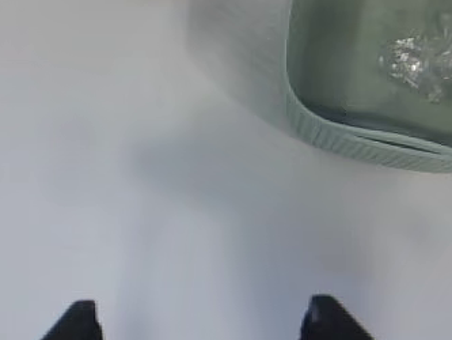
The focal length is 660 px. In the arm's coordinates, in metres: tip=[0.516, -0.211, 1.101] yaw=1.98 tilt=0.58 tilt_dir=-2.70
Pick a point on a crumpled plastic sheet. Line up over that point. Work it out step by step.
Crumpled plastic sheet: at (433, 55)
Where the gripper would land: (200, 289)
Offset right in the picture ≈ 0.160 m
Offset up in the picture ≈ 0.158 m
Picture right, in the arm's axes = (cos(yaw), sin(yaw)) = (cos(1.98), sin(1.98)) = (-0.398, 0.917)
Picture up, in the arm's axes = (-sin(yaw), cos(yaw)) = (-0.917, -0.398)
Move = offset right * picture right + offset up * picture up = 0.160 * (-0.398, 0.917) + 0.158 * (-0.917, -0.398) = (-0.209, 0.084) m
Target = tip + move = (0.516, -0.211) + (-0.209, 0.084) = (0.307, -0.127) m
Length of the move = sqrt((-0.209)^2 + 0.084^2) = 0.225 m
Already lined up (within 0.02 m)? 0.225 >= 0.02, so no
